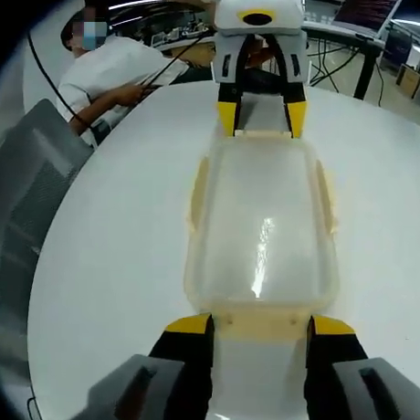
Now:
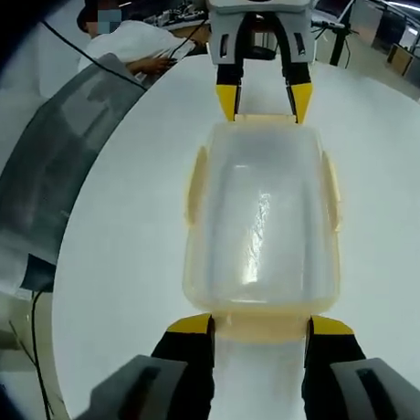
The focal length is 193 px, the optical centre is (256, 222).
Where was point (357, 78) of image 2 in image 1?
[403, 126]
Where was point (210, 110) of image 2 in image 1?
[145, 249]
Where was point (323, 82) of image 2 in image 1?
[367, 145]
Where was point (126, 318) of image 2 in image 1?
out of view
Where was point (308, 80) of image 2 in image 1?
moved
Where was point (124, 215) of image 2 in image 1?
[74, 404]
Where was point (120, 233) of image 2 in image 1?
out of view
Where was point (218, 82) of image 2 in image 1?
moved
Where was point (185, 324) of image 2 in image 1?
on the gripper
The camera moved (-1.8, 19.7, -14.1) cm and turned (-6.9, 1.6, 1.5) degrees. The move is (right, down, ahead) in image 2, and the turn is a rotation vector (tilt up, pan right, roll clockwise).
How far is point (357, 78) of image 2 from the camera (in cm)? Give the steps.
In image 1: (403, 126)
Lens distortion: too large to triangulate
Depth ≈ 38.8 cm
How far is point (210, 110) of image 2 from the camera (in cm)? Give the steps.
In image 1: (145, 249)
Lens distortion: too large to triangulate
Depth ≈ 28.0 cm
